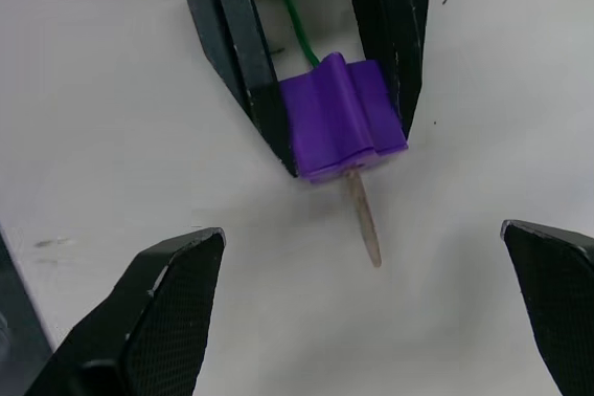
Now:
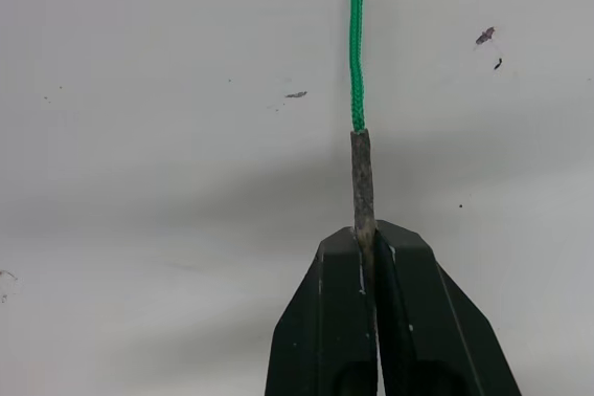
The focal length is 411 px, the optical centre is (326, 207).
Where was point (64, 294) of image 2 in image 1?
[105, 254]
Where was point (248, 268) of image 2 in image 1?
[262, 205]
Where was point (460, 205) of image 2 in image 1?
[435, 122]
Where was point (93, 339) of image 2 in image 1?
hidden
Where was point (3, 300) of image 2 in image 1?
[52, 267]
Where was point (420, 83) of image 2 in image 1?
hidden
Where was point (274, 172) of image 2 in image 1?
hidden
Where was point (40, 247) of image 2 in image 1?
[77, 216]
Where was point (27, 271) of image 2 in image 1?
[69, 239]
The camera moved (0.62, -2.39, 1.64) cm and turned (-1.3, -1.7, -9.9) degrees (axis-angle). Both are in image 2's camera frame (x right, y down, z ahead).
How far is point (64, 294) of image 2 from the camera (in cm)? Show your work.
Same point in image 1: (105, 254)
Lens distortion: small
Corrected for the turn = (105, 254) rotated by (1.3, 1.7, 9.9) degrees = (117, 207)
Shift in y = 207 - 294 = -87 px
Pixels from centre = 207 - 207 = 0 px
Depth = (focal length * move down - pixels from centre * move ahead) / shift = (411 * (-2.39) - 0 * 1.64) / (-87) = (-982.29 - 0) / (-87) = -982.29 / (-87) = 11.3 cm
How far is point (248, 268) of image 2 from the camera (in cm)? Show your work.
Same point in image 1: (262, 205)
Lens distortion: small
Corrected for the turn = (262, 205) rotated by (1.3, 1.7, 9.9) degrees = (276, 186)
Shift in y = 186 - 268 = -82 px
Pixels from centre = 186 - 207 = -21 px
Depth = (focal length * move down - pixels from centre * move ahead) / shift = (411 * (-2.39) - (-21) * 1.64) / (-82) = (-982.29 - (-34.44)) / (-82) = -947.85 / (-82) = 11.6 cm
